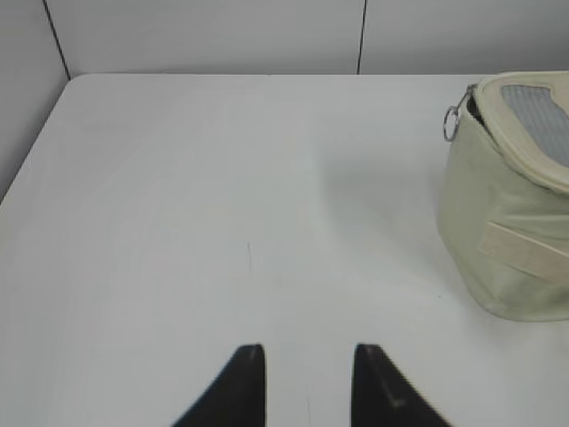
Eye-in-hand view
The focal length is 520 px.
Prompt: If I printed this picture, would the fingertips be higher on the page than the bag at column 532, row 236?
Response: Nope.

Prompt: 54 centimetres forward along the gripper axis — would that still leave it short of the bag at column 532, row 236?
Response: nope

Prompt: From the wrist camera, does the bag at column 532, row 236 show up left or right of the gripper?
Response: Right.

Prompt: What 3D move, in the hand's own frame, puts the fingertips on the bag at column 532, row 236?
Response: 14.6 centimetres right; 4.4 centimetres down; 21.7 centimetres forward.

